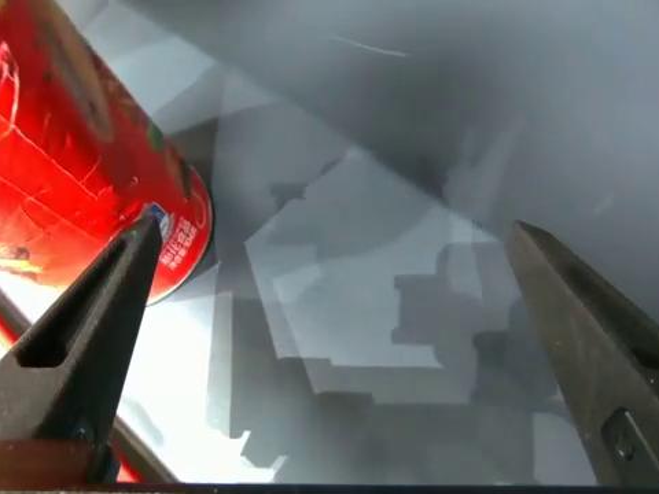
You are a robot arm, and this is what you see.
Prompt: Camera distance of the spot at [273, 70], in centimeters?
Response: 21.5 cm

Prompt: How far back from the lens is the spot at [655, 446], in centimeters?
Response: 7.2 cm

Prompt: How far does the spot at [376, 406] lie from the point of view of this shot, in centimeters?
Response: 16.4 cm

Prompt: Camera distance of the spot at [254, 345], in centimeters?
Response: 17.4 cm

